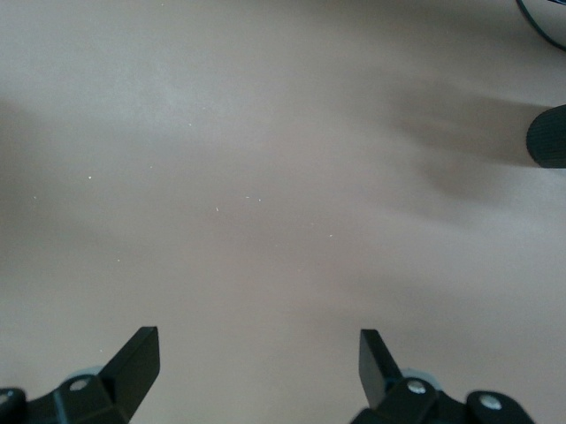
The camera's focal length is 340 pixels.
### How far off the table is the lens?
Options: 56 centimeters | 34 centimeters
56 centimeters

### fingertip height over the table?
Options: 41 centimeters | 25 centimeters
41 centimeters

